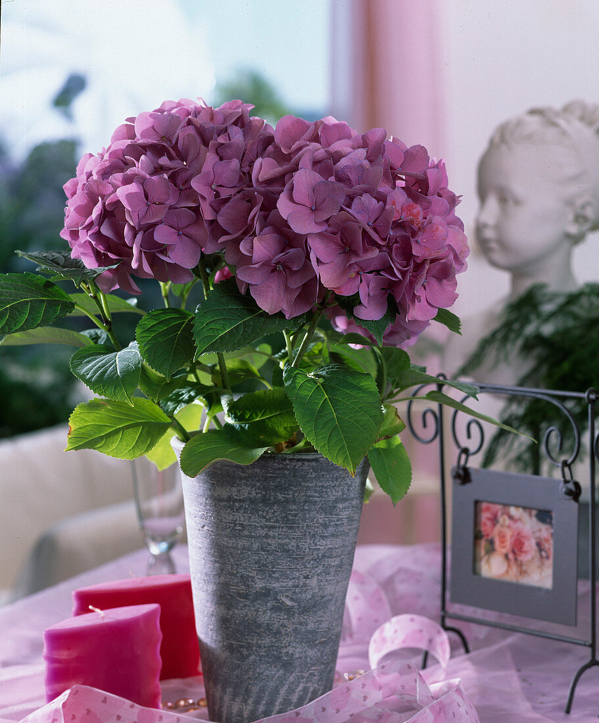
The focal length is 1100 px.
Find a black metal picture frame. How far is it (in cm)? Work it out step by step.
Position in the image: (517, 544)
Opposite edges: (480, 469), (550, 621)
Apparent span = sqrt((550 - 480)**2 + (621 - 469)**2) = 167 px
Actual span ~ 15.7 cm
Depth = focal length * actual span / apparent span = 1100 * 15.7 / 167 = 103.4 cm
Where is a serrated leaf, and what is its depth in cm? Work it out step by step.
Position in the image: (336, 411)
Opposite edges: (294, 367), (365, 454)
Apparent span = sqrt((365 - 294)**2 + (454 - 367)**2) = 112 px
Actual span ~ 8.0 cm
Depth = focal length * actual span / apparent span = 1100 * 8.0 / 112 = 78.6 cm
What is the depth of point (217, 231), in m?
0.802
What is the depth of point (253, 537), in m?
0.841
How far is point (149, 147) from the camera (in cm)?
81.4
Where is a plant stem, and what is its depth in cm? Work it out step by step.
Position in the image: (218, 353)
Opposite edges: (201, 258), (230, 392)
Apparent span = sqrt((230 - 201)**2 + (392 - 258)**2) = 137 px
Actual span ~ 10.6 cm
Depth = focal length * actual span / apparent span = 1100 * 10.6 / 137 = 85.1 cm
